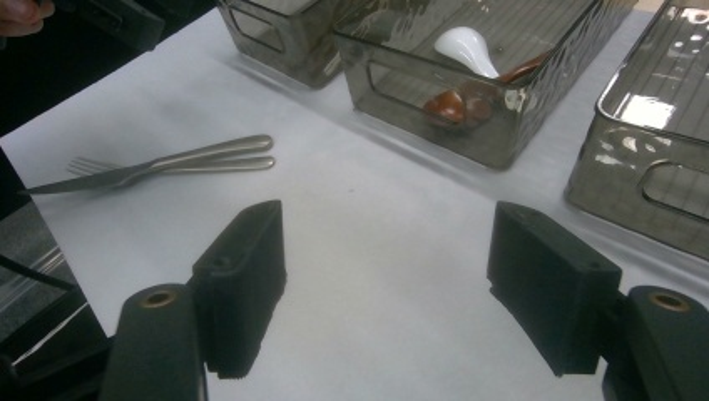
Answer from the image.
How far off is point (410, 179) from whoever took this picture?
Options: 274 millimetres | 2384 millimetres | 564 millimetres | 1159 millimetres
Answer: 274 millimetres
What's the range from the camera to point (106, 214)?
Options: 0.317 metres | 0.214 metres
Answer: 0.317 metres
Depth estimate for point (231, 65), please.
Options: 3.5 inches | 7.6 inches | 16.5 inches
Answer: 16.5 inches
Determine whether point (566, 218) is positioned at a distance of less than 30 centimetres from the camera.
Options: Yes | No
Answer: Yes
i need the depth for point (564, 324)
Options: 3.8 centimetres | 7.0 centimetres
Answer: 7.0 centimetres
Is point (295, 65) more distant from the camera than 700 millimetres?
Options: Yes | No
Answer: No
